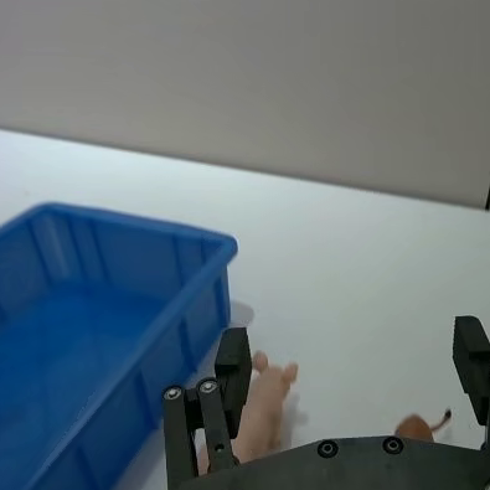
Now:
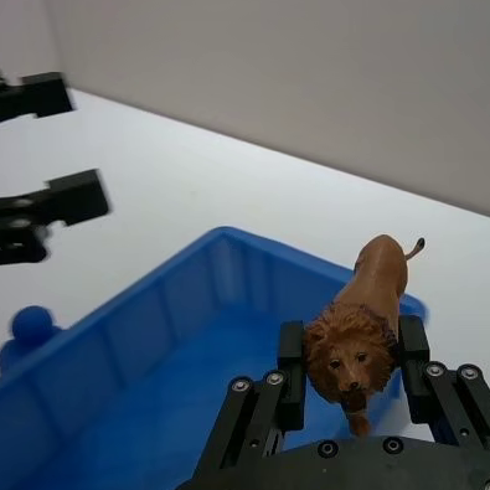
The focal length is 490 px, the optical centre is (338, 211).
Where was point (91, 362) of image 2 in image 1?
out of view
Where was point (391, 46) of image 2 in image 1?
[206, 37]
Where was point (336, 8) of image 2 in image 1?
[151, 5]
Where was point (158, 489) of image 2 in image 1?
out of view
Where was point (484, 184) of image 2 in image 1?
[307, 154]
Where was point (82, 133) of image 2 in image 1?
out of view
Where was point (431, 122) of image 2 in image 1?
[252, 103]
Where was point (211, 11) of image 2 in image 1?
[27, 16]
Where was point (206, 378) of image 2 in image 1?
[39, 346]
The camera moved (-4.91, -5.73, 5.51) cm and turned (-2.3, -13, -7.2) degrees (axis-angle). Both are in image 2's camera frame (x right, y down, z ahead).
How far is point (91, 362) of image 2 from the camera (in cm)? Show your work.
In image 1: out of view, so can't triangulate
Estimated depth ≈ 29.8 cm
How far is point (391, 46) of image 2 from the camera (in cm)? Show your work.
In image 1: (206, 37)
Lens distortion: small
With the camera's turn undone = (206, 37) rotated by (2.3, 13, 7.2) degrees = (342, 12)
Parallax in x = 342 - 391 = -49 px
Pixels from centre = 342 - 338 = 4 px
Depth = (focal length * move right - pixels from centre * move ahead) / parallax = (490 * (-4.91) - 4 * 5.51) / (-49) = (-2405.9 - 22.04) / (-49) = -2427.94 / (-49) = 49.5 cm
